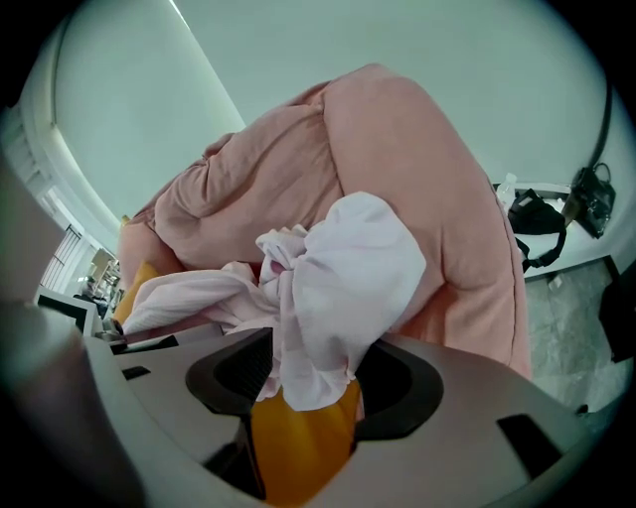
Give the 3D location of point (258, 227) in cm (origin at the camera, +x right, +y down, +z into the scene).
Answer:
(-8.7, -3.9, 21.4)

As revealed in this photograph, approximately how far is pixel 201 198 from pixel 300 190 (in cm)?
15.4

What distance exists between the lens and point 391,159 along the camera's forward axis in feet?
0.447

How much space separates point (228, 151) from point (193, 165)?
100 millimetres

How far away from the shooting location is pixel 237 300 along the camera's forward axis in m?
0.144

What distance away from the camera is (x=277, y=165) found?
0.602 feet

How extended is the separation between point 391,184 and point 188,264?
0.360 metres

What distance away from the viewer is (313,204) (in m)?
0.212

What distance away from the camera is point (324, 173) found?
20.3cm

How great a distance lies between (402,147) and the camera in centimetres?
12.4

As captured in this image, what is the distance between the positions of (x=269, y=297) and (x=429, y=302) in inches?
7.42

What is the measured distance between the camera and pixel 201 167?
0.193m

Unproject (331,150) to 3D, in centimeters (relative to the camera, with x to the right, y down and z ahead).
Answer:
(2.0, -15.1, 19.2)

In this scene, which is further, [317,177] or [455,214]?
[317,177]

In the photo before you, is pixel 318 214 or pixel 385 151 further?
pixel 318 214

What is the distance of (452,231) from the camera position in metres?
0.115
